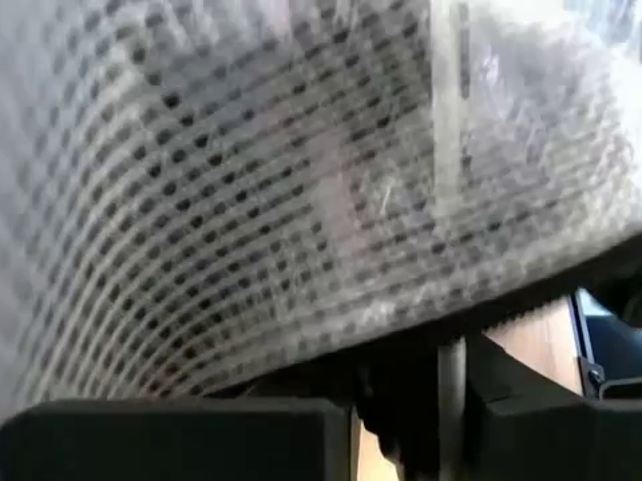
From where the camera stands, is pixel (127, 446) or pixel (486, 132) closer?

pixel (127, 446)

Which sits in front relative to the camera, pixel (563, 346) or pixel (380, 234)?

pixel (380, 234)

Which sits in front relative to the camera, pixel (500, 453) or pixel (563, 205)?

pixel (500, 453)

